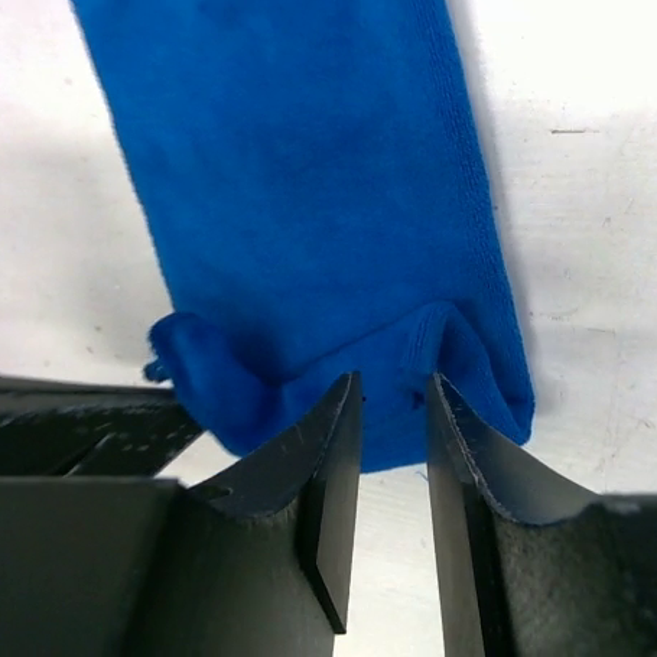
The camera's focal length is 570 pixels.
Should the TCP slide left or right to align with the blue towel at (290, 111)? left
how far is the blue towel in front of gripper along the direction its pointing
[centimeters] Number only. 9.7
